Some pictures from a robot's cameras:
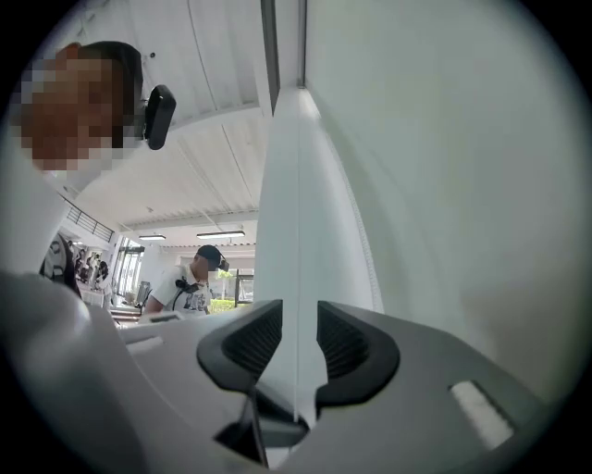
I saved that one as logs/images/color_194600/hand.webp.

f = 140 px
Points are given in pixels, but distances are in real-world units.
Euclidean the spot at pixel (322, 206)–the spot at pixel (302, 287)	0.154 meters.
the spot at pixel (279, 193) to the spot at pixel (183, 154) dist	2.137 meters.
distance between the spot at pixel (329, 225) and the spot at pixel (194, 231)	3.637 meters.
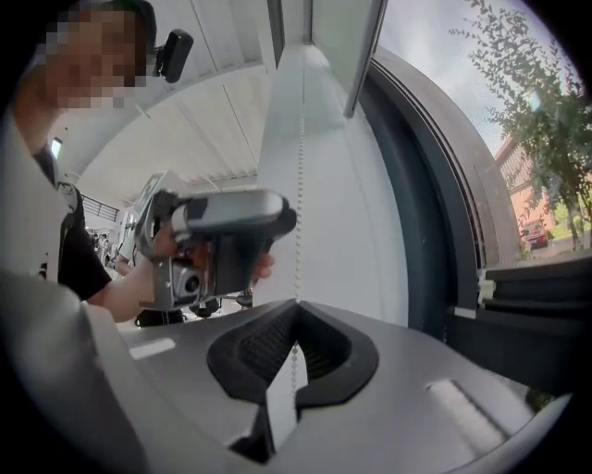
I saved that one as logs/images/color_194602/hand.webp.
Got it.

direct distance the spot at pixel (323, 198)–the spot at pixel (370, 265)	0.123 meters.
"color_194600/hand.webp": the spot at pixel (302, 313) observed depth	0.187 meters.
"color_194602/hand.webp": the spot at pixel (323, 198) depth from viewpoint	0.207 meters.
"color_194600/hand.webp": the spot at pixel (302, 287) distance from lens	0.203 meters.
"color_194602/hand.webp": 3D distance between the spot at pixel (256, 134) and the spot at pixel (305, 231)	2.095 meters.
